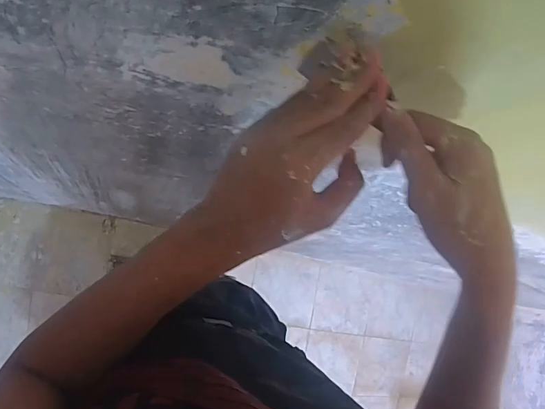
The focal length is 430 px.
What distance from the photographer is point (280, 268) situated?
2.275m

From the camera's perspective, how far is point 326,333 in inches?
96.71

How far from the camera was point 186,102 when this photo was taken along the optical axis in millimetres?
456

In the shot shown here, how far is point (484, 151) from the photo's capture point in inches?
10.49

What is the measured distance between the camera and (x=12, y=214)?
1.849 metres

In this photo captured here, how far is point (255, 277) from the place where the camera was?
89.41 inches

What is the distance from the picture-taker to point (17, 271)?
1.861 metres

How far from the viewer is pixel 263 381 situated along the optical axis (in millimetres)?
306
